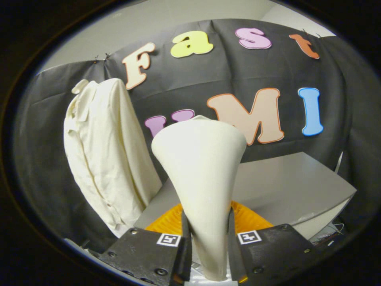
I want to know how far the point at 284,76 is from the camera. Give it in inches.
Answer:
Around 17.4 in.
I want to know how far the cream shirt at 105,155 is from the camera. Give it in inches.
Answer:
Around 10.3 in.
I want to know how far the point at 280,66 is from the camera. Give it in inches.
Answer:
Around 16.7 in.
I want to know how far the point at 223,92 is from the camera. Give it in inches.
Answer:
Around 22.4 in.
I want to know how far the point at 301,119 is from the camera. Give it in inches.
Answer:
Around 19.4 in.
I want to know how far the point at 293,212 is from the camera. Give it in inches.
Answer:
Around 6.6 in.
